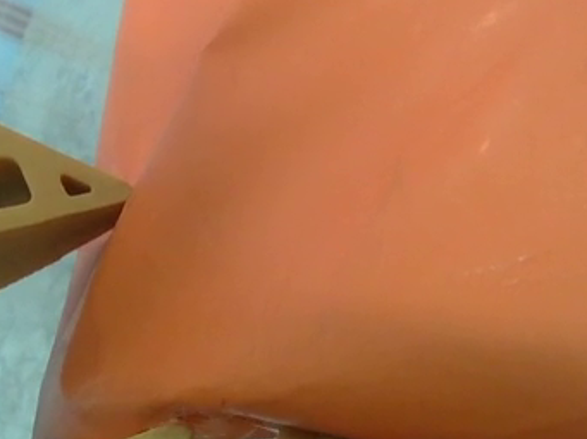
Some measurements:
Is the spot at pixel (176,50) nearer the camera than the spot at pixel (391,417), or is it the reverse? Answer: The spot at pixel (391,417)
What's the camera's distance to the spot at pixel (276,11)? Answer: ~10.2 centimeters
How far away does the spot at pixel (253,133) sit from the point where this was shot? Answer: ~10.0 centimeters
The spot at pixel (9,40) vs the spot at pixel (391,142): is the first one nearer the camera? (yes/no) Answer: No
